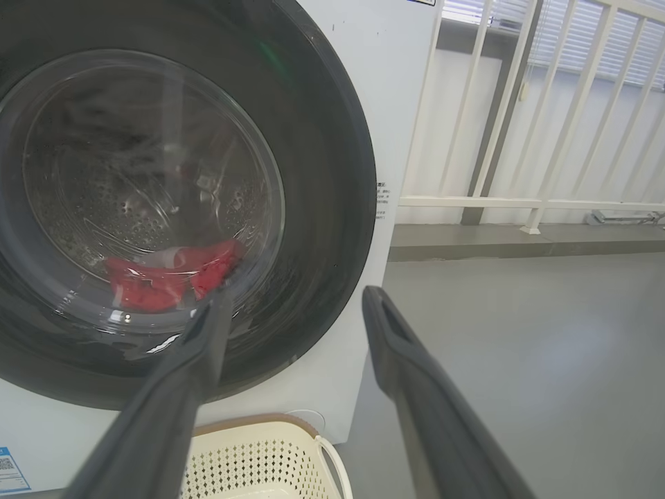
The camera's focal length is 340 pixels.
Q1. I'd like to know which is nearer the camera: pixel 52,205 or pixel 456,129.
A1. pixel 52,205

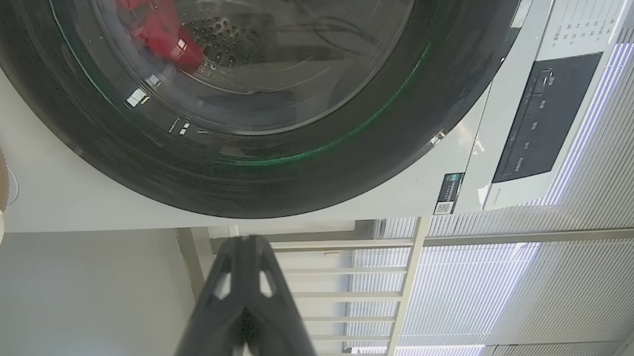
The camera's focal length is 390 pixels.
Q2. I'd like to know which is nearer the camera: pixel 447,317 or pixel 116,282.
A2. pixel 116,282

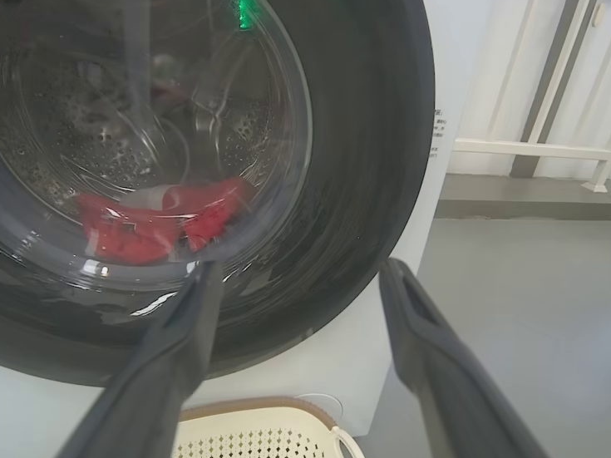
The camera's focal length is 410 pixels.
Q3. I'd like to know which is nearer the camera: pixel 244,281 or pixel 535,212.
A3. pixel 244,281

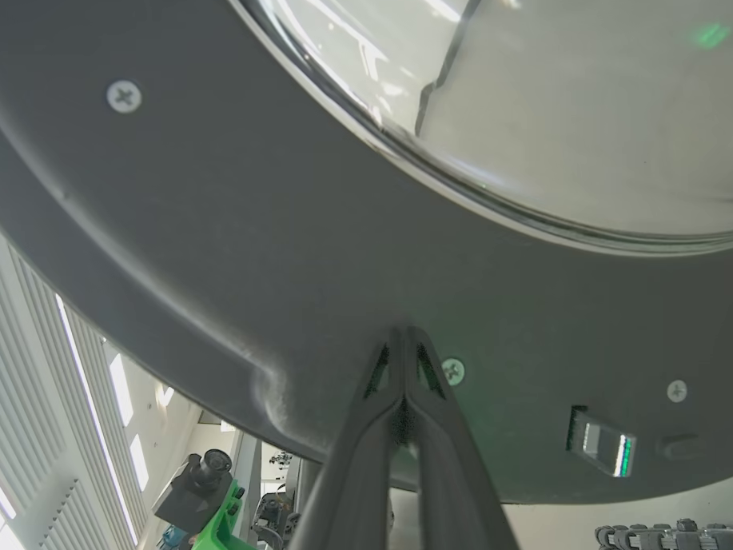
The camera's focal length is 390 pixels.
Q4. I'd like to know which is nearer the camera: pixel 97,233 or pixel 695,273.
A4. pixel 97,233

